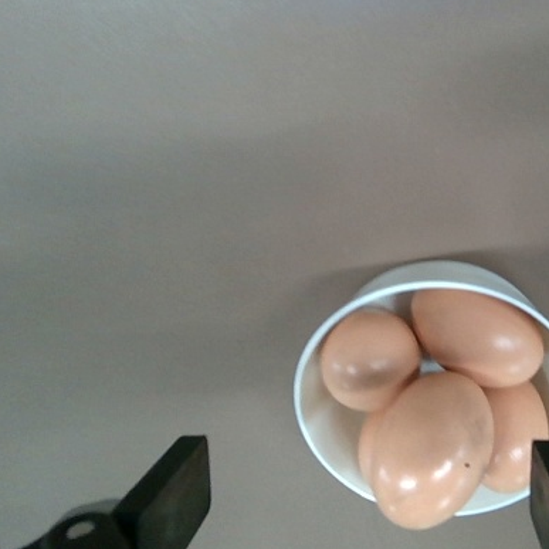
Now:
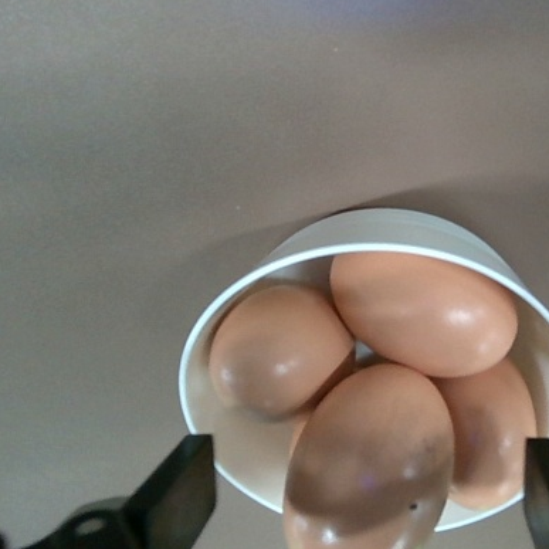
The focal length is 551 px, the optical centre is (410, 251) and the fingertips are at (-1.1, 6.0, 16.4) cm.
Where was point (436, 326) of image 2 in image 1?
[486, 348]
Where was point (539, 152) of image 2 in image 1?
out of view
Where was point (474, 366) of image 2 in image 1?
[510, 381]
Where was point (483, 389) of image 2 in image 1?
[513, 400]
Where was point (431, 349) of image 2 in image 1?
[482, 364]
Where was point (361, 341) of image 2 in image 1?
[430, 355]
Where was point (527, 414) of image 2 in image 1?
[543, 423]
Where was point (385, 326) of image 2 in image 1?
[449, 345]
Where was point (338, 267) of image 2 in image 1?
[418, 298]
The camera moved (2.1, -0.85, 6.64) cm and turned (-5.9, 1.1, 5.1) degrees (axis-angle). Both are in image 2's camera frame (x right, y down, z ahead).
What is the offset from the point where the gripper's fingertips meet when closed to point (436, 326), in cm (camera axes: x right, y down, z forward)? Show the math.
Match in image 1: (486, 348)
Lens distortion: small
Corrected for the turn = (486, 348) rotated by (5.9, -1.1, -5.1) degrees = (480, 284)
Shift in x = 480 - 436 = 44 px
Pixels from centre = 480 - 410 = 70 px
Depth = (focal length * move right - pixels from centre * move ahead) / shift = (551 * 2.1 - 70 * 6.64) / 44 = (1157.1 - 464.8) / 44 = 692.3 / 44 = 15.7 cm
Right of the camera = (x - centre x) * depth / focal length = (436 - 410) * 15.7 / 551 = 0.7 cm
Down from the camera = (y - centre y) * depth / focal length = (326 - 251) * 15.7 / 551 = 2.1 cm
Offset = (right, down, depth) - fingertips = (0.7, 2.1, 15.7) - (-1.1, 6.0, 16.4) = (1.8, -3.9, -0.7) cm
Between the fingers? no
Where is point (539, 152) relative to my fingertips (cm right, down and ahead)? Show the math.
Match in image 1: out of view, so can't triangulate
Depth: about 17.2 cm
Right of the camera = (x - centre x) * depth / focal length = (539 - 410) * 17.2 / 551 = 4.0 cm
Down from the camera = (y - centre y) * depth / focal length = (152 - 251) * 17.2 / 551 = -3.1 cm
Offset = (right, down, depth) - fingertips = (4.0, -3.1, 17.2) - (-1.1, 6.0, 16.4) = (5.1, -9.1, 0.8) cm
Between the fingers? no
